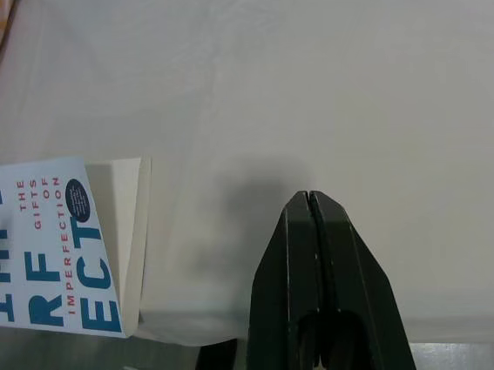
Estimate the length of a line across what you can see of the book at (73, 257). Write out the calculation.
Real span ≈ 14.2 cm
Endpoints: (73, 332), (75, 158)
Span in pixels = √((75 - 73)² + (332 - 158)²) = 174 px
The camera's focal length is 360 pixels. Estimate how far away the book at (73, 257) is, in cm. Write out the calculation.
Distance = focal length · real span / span in pixels = 360 · 14.2 / 174 = 29.4 cm
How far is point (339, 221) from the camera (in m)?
0.085
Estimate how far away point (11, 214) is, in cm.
30.4
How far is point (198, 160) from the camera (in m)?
0.306
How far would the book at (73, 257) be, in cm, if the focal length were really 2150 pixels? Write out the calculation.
Distance = focal length · real span / span in pixels = 2150 · 14.2 / 174 = 175.5 cm
